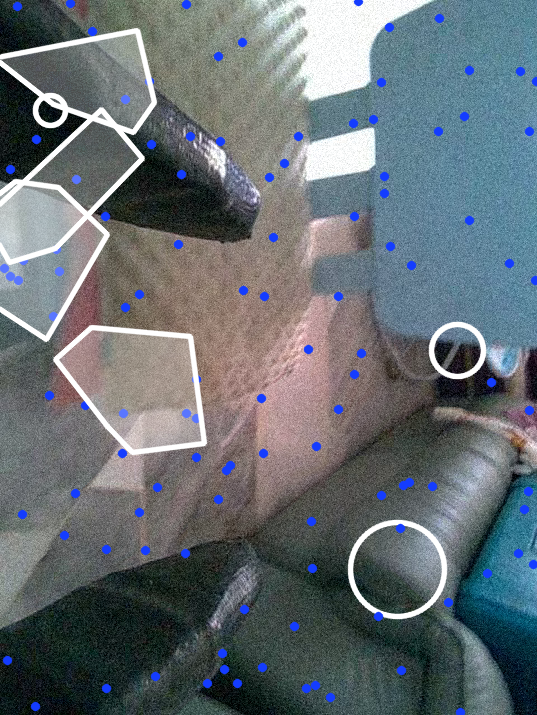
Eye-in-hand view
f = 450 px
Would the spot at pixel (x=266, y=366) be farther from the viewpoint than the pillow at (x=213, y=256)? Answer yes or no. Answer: Yes.
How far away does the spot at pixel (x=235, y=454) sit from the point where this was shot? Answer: 99.3 cm.
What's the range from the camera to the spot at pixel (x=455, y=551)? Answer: 81.2 cm.
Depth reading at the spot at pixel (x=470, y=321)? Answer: 46.9 cm.
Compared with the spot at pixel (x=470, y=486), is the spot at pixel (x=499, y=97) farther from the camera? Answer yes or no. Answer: No.
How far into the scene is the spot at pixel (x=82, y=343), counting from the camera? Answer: 35.7 cm.
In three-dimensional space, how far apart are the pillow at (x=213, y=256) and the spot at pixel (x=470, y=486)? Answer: 86.3 cm.
